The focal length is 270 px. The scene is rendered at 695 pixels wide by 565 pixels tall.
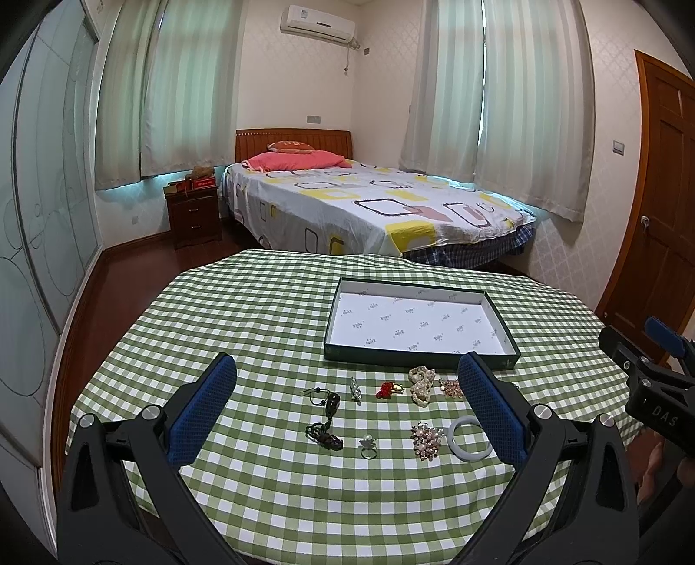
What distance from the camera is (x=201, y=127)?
182.6 centimetres

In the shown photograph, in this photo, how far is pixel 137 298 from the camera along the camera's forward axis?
1293 millimetres

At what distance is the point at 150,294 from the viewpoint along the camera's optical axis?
1.352 m

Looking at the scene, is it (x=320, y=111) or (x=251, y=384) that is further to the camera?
(x=320, y=111)

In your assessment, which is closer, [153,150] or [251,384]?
[251,384]

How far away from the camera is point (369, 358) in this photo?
0.390m

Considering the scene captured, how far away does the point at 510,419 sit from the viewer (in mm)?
67

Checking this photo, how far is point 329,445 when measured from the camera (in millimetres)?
273

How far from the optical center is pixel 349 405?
332 millimetres

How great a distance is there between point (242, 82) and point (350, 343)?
2682mm

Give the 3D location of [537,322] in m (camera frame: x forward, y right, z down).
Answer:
(0.510, 0.445, 0.098)

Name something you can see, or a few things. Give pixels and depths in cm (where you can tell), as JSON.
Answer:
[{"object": "pearl strand", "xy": [420, 386]}, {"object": "shallow dark-green box", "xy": [504, 360], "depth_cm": 37.9}, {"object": "ring", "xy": [367, 445]}, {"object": "pale jade bangle", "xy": [456, 447]}, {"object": "bed", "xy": [369, 208], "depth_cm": 96.2}, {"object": "crystal brooch", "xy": [428, 440], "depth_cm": 27.7}]

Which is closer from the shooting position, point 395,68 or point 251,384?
point 251,384

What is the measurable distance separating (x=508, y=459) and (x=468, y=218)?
1.275m

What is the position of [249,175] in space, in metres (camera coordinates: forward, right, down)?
(1.780, -0.732, -0.774)

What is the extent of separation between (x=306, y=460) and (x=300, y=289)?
0.383m

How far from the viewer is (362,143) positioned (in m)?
2.788

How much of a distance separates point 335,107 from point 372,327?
3000 millimetres
